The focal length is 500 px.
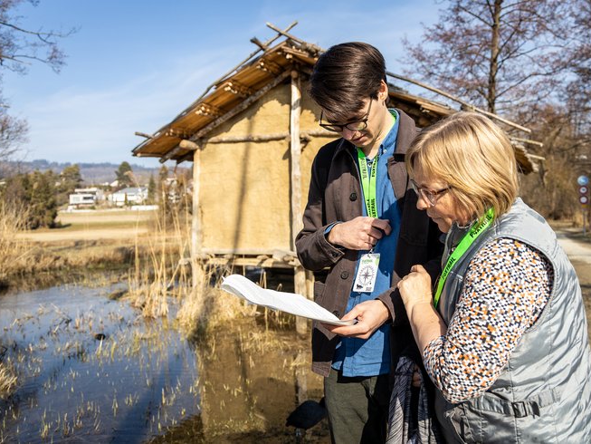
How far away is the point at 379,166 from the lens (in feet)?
7.07

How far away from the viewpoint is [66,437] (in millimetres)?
4830

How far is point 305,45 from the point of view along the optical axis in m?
7.53

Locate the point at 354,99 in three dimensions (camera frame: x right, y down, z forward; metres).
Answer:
(0.22, -0.47, 1.90)

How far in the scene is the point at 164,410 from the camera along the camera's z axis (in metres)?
5.44

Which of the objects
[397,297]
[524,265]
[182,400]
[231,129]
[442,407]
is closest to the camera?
[524,265]

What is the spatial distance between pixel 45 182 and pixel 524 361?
114 feet

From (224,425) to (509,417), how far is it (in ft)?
13.6

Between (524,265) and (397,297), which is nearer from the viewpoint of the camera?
(524,265)

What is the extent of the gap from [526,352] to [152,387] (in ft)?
18.2

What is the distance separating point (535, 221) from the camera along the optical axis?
1449mm

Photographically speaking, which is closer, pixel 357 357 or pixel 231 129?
pixel 357 357

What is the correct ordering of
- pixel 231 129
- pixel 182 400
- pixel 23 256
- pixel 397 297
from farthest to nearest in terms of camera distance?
pixel 23 256 > pixel 231 129 > pixel 182 400 > pixel 397 297

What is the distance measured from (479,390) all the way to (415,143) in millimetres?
756

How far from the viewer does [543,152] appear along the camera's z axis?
29500 mm

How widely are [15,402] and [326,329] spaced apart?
5026mm

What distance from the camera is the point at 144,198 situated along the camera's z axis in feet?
34.6

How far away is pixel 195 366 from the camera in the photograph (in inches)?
268

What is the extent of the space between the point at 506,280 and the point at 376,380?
91 centimetres

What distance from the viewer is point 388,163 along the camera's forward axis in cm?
206

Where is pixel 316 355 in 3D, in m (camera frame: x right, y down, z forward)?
(0.09, 0.58, 2.17)

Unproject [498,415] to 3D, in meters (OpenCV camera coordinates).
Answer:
(0.58, 0.55, 1.42)

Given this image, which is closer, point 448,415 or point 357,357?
point 448,415
